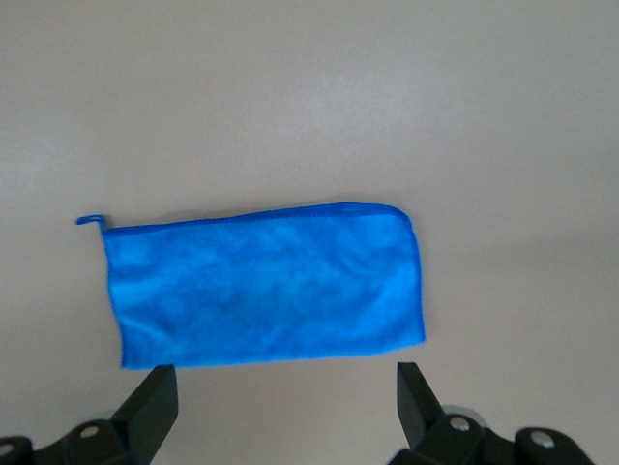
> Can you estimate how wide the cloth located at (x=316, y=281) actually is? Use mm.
Around 146 millimeters
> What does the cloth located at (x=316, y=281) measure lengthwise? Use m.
Around 0.295 meters
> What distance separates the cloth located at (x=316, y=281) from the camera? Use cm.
Around 35.5 centimeters
